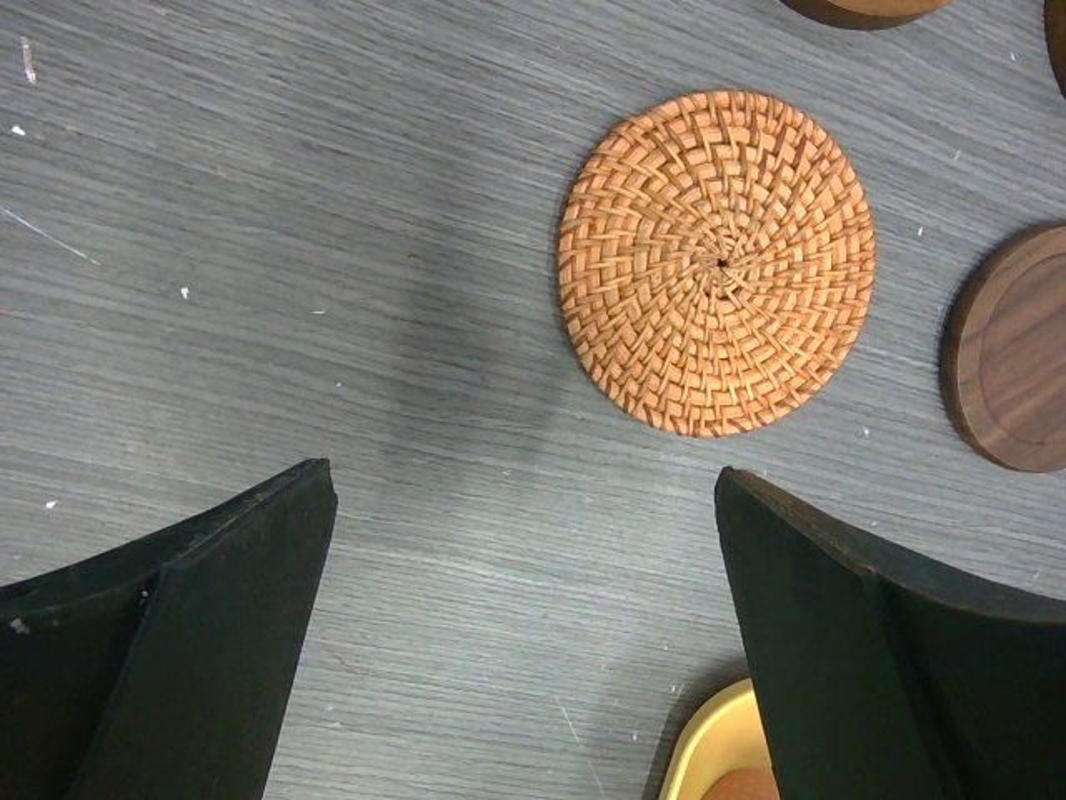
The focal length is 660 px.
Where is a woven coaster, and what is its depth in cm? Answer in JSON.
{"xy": [717, 229], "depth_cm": 20.1}
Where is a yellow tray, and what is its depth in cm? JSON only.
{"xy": [723, 740], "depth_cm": 23.0}
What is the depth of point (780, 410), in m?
0.215
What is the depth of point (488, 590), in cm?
21.5
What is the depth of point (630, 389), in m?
0.206
